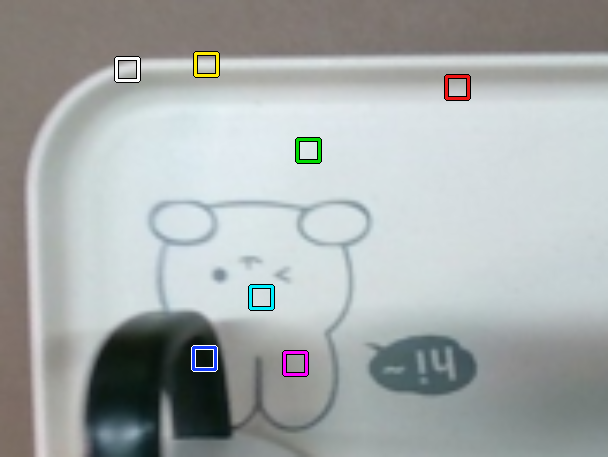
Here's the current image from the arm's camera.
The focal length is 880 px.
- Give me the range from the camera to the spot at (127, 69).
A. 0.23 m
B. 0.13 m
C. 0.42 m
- A.
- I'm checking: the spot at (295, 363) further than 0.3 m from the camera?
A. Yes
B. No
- B.
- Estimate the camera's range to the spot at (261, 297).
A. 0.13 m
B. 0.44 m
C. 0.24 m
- C.
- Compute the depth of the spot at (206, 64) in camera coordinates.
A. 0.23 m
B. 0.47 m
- A.
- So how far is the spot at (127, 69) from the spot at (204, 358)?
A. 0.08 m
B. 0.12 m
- A.
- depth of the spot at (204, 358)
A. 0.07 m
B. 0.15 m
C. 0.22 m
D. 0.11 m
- C.
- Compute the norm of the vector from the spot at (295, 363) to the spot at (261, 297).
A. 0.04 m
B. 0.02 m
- B.
